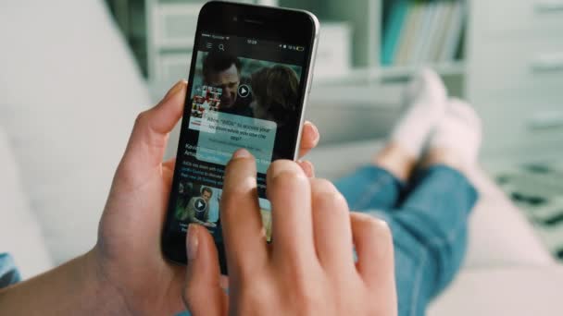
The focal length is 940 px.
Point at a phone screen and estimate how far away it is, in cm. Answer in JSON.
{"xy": [235, 120], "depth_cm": 50.7}
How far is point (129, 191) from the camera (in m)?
0.513
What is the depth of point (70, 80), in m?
0.654
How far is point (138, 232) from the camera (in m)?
0.528
